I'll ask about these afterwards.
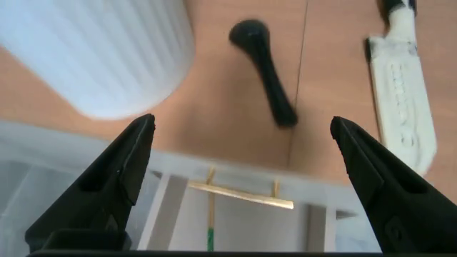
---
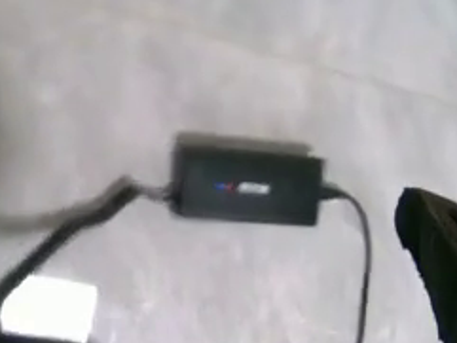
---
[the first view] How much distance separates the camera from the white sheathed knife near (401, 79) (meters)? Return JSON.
{"result_m": 0.226}
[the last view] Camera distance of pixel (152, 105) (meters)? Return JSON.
{"result_m": 0.807}
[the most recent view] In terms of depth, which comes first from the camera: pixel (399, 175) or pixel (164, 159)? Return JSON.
{"result": "pixel (164, 159)"}
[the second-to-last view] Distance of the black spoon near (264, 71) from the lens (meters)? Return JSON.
{"result_m": 0.235}
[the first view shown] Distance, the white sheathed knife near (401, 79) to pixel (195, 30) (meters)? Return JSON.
{"result_m": 0.227}
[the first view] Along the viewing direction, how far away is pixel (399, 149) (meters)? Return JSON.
{"result_m": 0.194}
